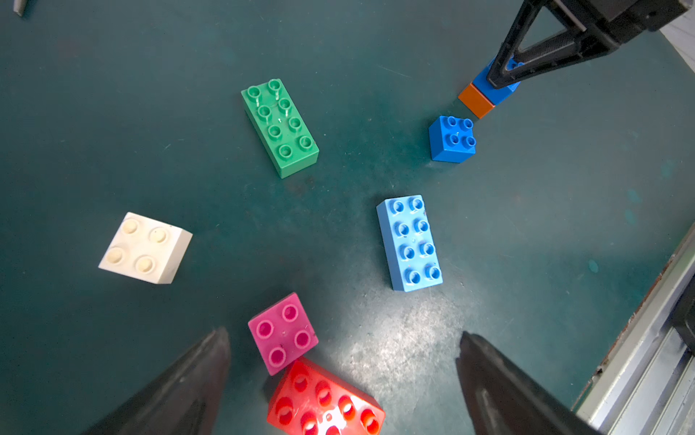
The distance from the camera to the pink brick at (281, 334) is 0.14 m.
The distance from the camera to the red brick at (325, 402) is 0.14 m.
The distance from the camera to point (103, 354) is 0.14 m.
